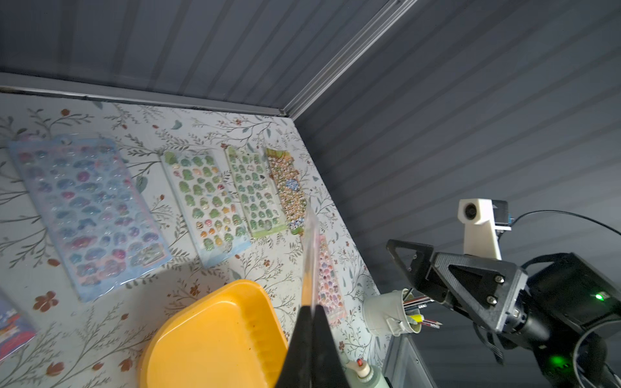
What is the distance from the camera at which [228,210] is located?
0.41 metres

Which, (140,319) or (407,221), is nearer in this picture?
(140,319)

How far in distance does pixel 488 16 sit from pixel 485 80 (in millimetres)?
120

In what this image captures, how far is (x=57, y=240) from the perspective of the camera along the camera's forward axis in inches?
9.39

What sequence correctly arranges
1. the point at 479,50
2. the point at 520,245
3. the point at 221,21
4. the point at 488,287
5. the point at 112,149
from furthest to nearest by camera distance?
the point at 520,245 > the point at 479,50 > the point at 221,21 > the point at 112,149 > the point at 488,287

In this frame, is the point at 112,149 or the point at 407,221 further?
the point at 407,221

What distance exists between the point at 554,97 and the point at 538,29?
13.0 cm

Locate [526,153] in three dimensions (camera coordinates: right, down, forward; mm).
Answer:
(473, -84, 475)

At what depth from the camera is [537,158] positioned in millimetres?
468

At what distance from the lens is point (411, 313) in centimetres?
56.9

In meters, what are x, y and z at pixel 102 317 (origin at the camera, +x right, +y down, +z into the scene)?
(-0.231, 0.129, 0.241)

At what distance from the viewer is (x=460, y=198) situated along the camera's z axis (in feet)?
1.82

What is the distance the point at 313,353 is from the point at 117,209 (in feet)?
1.11

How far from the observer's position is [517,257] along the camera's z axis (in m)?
0.52

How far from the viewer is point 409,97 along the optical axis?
569mm

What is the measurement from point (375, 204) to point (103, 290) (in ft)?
2.02

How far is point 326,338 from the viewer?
0.243 ft

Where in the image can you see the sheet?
[310,255]
